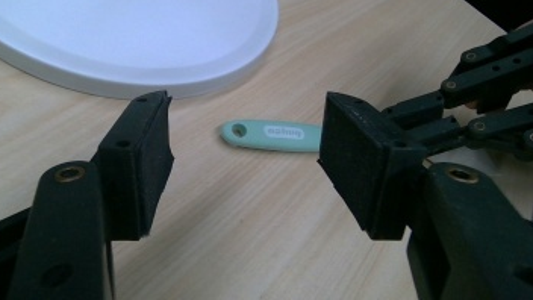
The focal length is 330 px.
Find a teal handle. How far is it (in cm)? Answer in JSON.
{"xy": [253, 134], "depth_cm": 17.0}
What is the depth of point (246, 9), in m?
0.23
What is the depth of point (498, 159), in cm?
24.9
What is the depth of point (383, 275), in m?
0.16
